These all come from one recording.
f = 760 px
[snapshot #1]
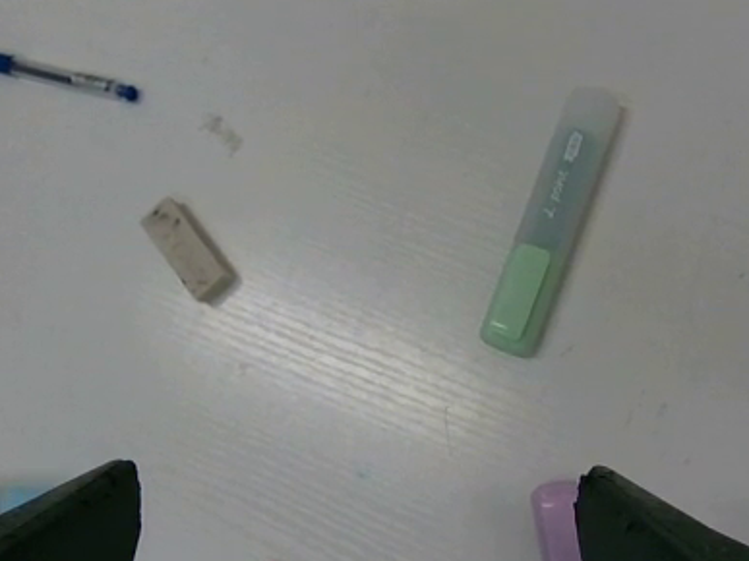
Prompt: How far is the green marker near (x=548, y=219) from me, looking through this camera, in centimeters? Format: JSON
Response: {"result_cm": 32.1}

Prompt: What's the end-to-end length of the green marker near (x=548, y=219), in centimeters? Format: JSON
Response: {"result_cm": 12.1}

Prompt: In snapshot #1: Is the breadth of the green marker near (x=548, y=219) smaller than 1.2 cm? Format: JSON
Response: {"result": false}

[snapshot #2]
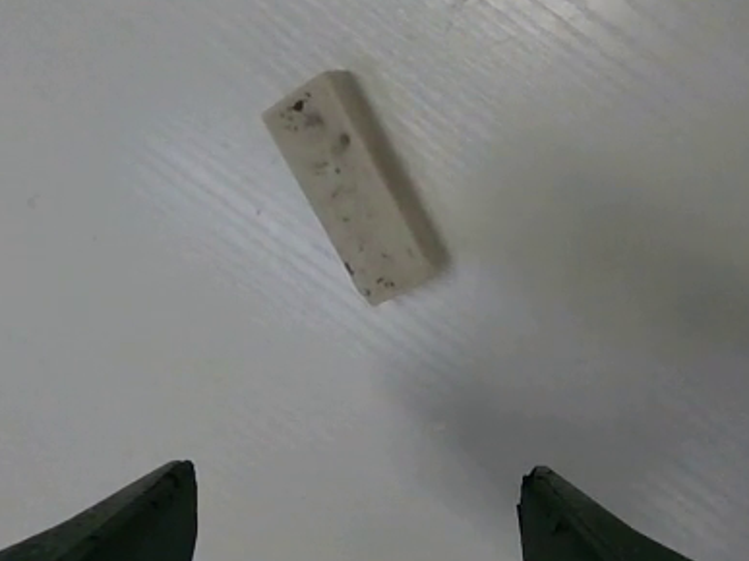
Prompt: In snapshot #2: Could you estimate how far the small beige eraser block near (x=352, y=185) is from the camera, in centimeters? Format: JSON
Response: {"result_cm": 18.1}

